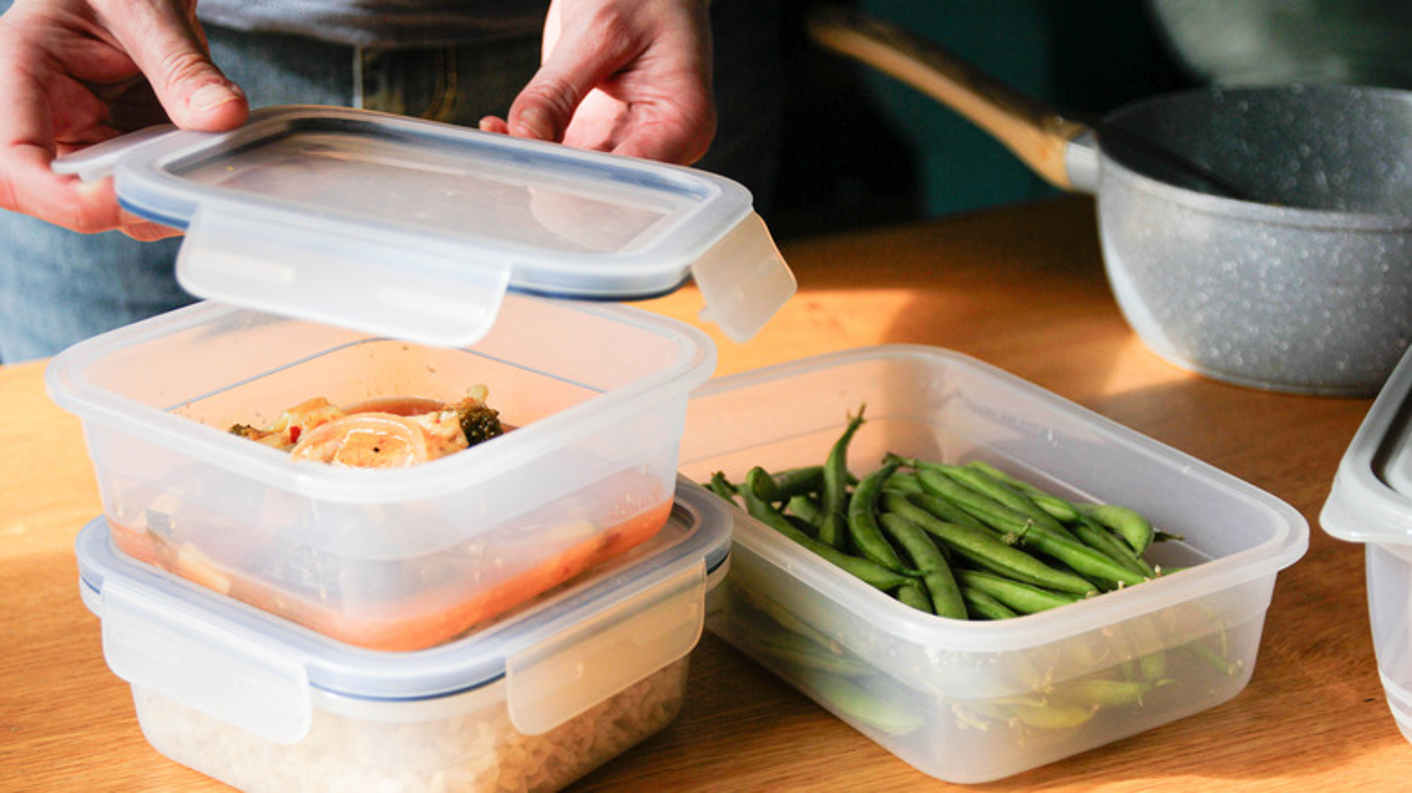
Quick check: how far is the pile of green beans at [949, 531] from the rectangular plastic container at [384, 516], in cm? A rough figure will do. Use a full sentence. The pile of green beans at [949, 531] and the rectangular plastic container at [384, 516] are 21 centimeters apart.
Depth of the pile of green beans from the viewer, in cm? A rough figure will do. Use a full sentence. From the lens, the pile of green beans is about 67 centimeters away.
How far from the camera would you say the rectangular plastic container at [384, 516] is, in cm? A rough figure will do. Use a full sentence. Along the camera's viewing axis, the rectangular plastic container at [384, 516] is 53 centimeters out.
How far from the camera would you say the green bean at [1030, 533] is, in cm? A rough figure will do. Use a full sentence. The camera is separated from the green bean at [1030, 533] by 67 centimeters.
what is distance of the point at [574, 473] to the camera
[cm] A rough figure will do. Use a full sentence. The point at [574, 473] lies at roughly 57 centimeters from the camera.
